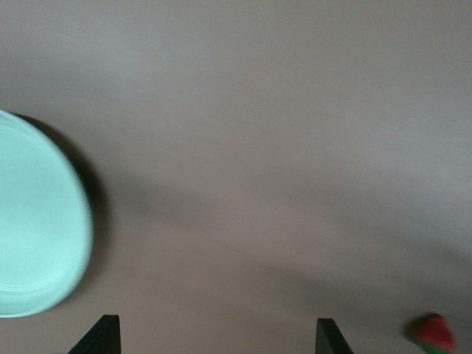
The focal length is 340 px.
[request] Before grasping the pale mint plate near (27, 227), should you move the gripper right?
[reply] Nope.
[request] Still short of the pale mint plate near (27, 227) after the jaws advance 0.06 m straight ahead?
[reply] Yep.
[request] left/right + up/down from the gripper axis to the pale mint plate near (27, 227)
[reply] Left 0.193 m, then up 0.032 m.
